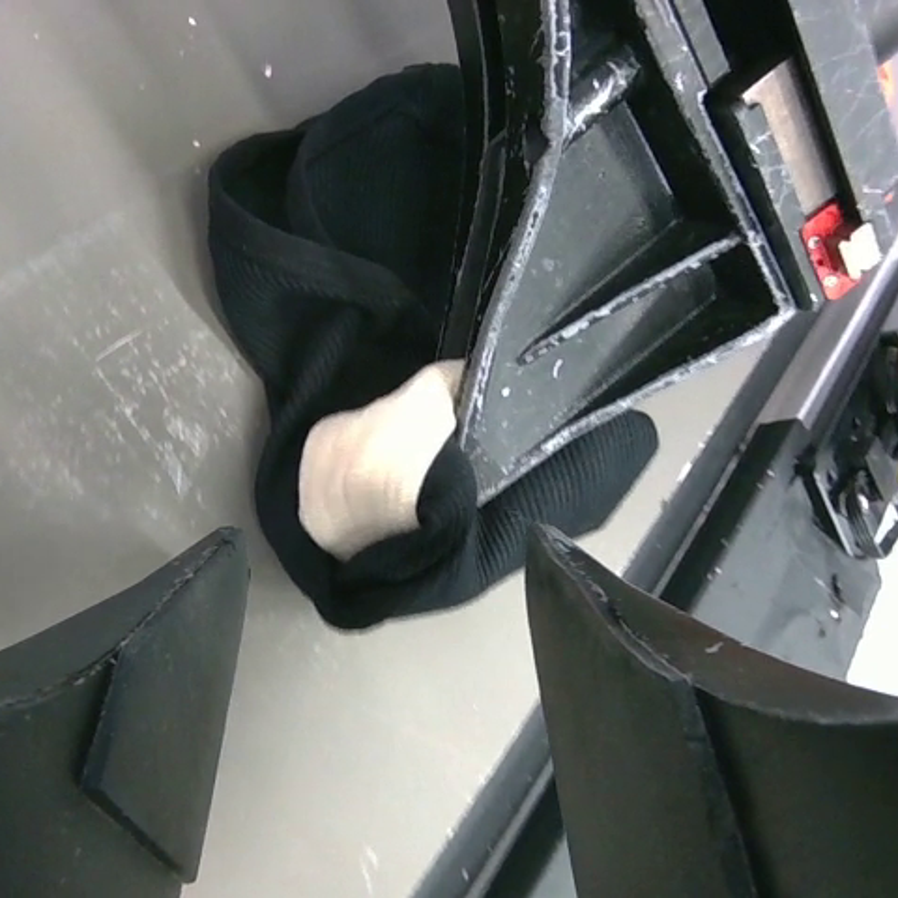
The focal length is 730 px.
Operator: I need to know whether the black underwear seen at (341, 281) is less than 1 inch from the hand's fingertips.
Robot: nope
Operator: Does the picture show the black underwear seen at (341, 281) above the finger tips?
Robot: yep
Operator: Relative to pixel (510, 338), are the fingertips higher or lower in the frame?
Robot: lower
